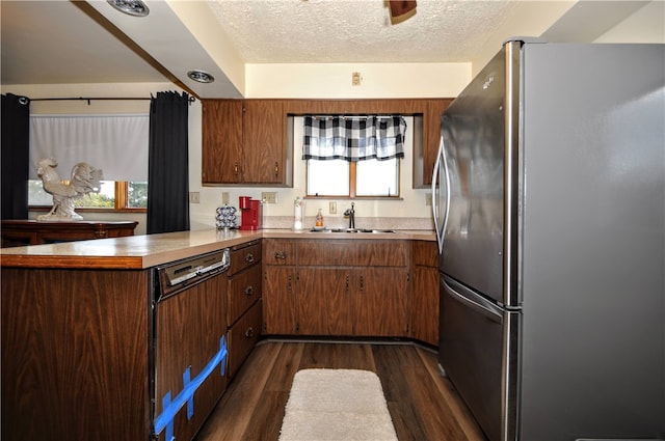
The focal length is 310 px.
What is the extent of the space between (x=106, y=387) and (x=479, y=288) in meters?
1.52

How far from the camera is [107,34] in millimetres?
2377

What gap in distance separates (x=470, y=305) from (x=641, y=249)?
0.69 meters

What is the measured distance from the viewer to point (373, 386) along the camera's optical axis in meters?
1.89

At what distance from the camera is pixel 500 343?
127cm

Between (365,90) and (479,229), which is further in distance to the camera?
(365,90)

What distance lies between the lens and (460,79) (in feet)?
9.49

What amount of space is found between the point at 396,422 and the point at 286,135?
7.75 feet

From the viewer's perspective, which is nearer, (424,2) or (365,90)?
(424,2)

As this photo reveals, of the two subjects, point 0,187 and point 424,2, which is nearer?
point 424,2

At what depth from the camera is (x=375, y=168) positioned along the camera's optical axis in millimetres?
3117

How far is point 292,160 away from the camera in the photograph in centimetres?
307

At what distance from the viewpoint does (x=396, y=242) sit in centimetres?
252

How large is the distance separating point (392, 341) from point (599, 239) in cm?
177

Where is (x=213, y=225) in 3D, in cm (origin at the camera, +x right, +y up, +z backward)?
(-122, -5, -314)

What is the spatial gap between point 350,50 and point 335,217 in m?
1.52

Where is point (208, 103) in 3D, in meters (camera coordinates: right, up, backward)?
(-1.16, 1.10, -2.86)

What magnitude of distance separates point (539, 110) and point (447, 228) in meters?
0.83

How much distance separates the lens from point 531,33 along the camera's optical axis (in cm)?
195

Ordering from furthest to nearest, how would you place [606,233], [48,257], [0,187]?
[0,187] → [606,233] → [48,257]

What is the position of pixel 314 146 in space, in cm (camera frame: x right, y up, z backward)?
(-18, 73, -302)

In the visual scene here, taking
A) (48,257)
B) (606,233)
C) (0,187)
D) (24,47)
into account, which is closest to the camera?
(48,257)

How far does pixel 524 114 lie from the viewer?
1196 millimetres
